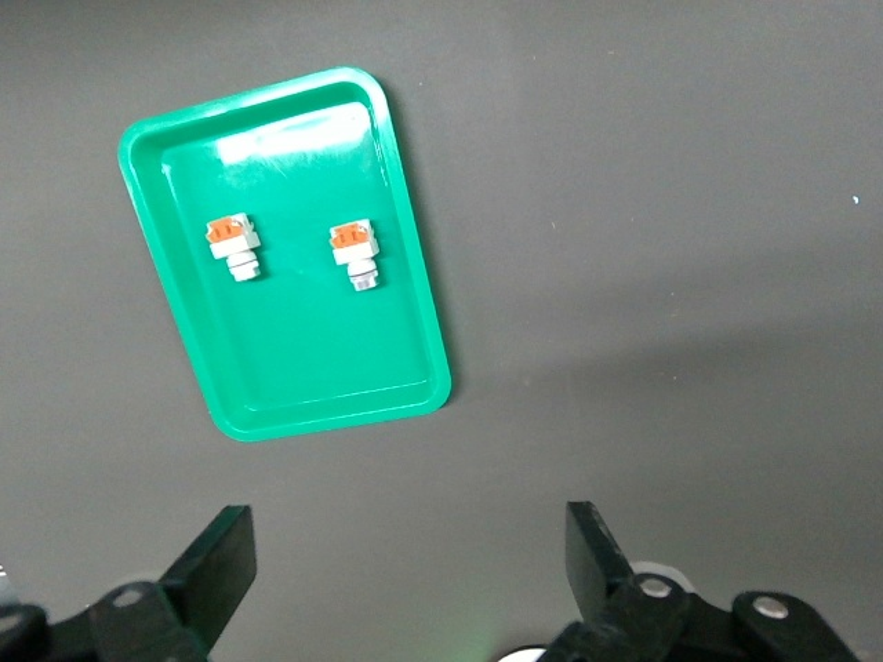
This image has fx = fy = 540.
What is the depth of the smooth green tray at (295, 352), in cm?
51.7
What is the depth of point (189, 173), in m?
0.525
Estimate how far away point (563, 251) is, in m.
0.510
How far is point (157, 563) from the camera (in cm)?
67.8
